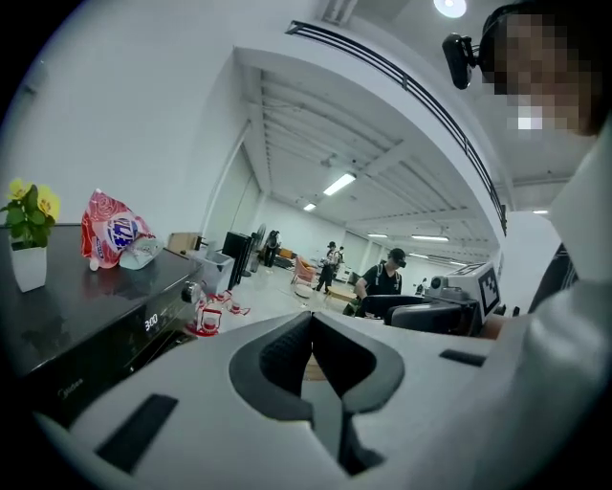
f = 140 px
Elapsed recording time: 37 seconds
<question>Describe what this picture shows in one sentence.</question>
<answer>A fisheye view past a dark two-jawed gripper shows a large white room with several people, a dark surface on the left holding a yellow-flowered plant and a red and white bag, and a person with a blurred face at the upper right.</answer>
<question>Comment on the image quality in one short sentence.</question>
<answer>The image has strong fisheye distortion with dark corners.</answer>
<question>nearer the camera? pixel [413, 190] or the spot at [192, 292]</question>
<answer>the spot at [192, 292]</answer>
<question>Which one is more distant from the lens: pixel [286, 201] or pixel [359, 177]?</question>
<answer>pixel [286, 201]</answer>
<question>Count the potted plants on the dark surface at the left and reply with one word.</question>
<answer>One</answer>
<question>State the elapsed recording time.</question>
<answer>37 seconds</answer>
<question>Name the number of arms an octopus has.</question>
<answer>Eight arms</answer>
